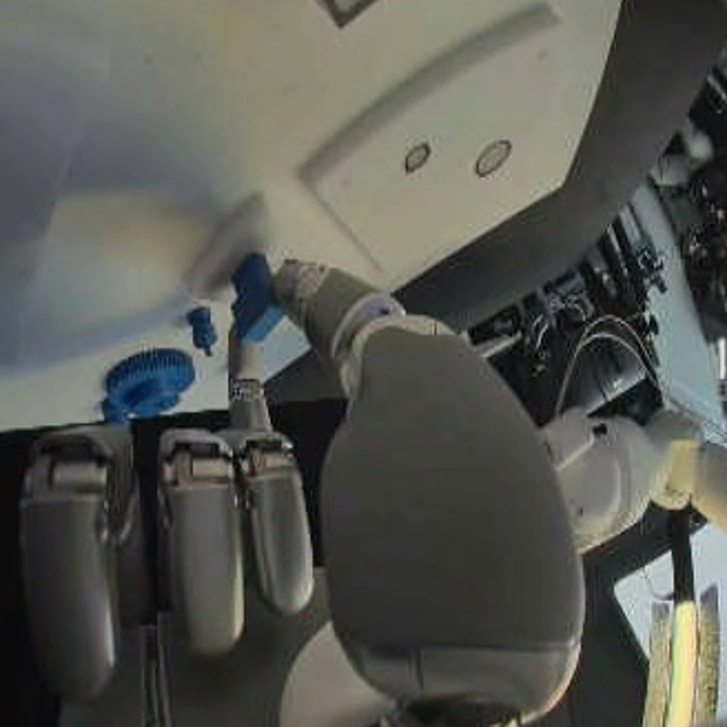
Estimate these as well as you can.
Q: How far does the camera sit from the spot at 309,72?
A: About 7.6 centimeters
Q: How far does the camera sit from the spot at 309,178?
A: About 11.0 centimeters
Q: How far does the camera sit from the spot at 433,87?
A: About 9.2 centimeters
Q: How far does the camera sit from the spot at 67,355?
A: About 10.8 centimeters
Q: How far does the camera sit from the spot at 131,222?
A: About 8.2 centimeters
